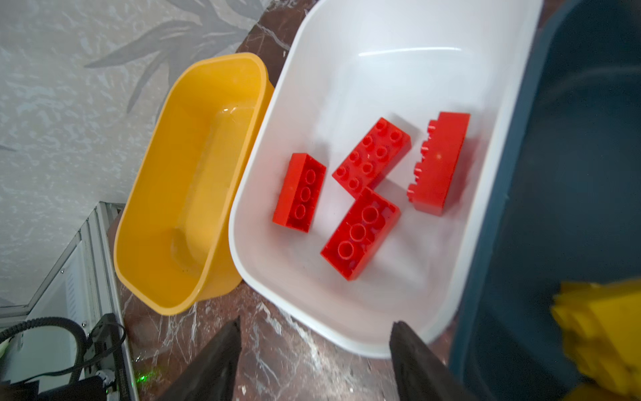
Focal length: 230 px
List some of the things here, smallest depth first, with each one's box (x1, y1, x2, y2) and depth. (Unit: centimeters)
red toy brick: [407, 112, 470, 216], 15.2 cm
red toy brick: [321, 187, 401, 280], 17.7 cm
red toy brick: [333, 118, 411, 198], 18.7 cm
red toy brick: [272, 153, 326, 233], 20.1 cm
white plastic bin: [229, 0, 542, 357], 23.6 cm
yellow plastic bin: [114, 53, 273, 315], 29.7 cm

